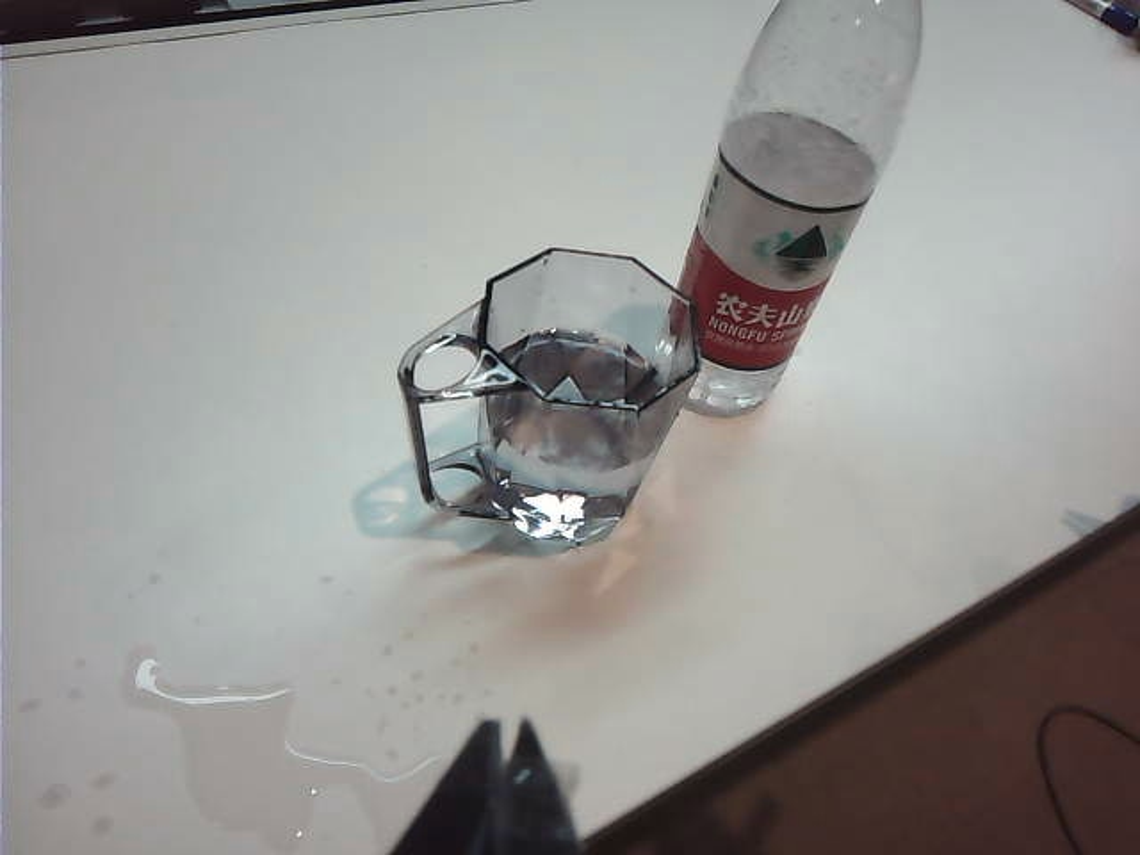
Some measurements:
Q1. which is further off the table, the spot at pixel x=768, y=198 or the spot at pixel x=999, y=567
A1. It's the spot at pixel x=768, y=198.

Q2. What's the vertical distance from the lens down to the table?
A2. It's 11.7 inches up.

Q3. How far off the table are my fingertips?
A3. I'd estimate 7.8 inches.

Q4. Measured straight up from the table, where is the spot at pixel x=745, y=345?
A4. Its height is 2.3 inches.

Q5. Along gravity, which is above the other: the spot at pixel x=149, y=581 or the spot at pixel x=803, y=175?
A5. The spot at pixel x=803, y=175 is higher.

